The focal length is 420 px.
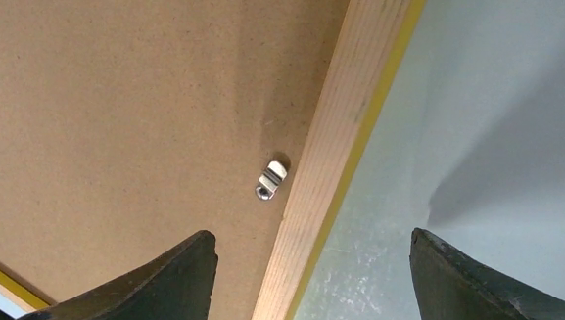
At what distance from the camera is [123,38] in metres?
0.174

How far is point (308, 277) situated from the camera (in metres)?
0.184

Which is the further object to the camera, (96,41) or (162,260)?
(96,41)

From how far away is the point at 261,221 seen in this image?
0.590ft

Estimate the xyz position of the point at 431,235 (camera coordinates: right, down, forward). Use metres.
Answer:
(0.047, 0.024, 0.129)

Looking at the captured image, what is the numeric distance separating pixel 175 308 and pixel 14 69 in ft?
0.569

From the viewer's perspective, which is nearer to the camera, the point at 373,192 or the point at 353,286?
the point at 373,192

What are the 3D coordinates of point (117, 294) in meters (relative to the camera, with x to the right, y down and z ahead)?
(-0.035, 0.028, 0.090)

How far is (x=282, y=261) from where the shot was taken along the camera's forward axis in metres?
0.174

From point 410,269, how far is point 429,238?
0.024 metres

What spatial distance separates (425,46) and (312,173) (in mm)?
55

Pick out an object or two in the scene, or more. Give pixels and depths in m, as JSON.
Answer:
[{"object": "small metal clip", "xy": [270, 180], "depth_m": 0.165}, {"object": "backing board", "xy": [90, 79], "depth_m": 0.194}]

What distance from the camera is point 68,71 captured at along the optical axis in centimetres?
19.9

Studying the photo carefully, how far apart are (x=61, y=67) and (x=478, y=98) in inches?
6.95

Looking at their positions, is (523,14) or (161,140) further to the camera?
(161,140)

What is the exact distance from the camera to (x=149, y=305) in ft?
0.293

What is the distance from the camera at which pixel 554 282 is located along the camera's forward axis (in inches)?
5.19

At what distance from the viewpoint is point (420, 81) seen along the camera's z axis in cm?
12.9
